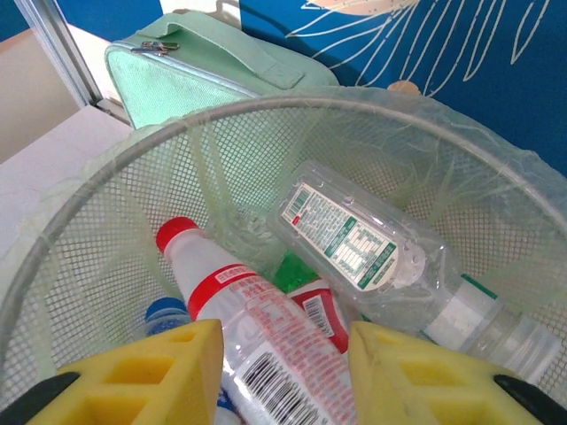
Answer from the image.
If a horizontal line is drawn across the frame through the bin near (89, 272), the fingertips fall below it.
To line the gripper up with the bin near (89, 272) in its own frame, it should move 4.1 inches left and 1.6 inches down.
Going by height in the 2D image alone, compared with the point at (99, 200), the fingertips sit lower.
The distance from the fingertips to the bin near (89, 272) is 5.5 inches.
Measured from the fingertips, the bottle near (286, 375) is 2.5 inches away.
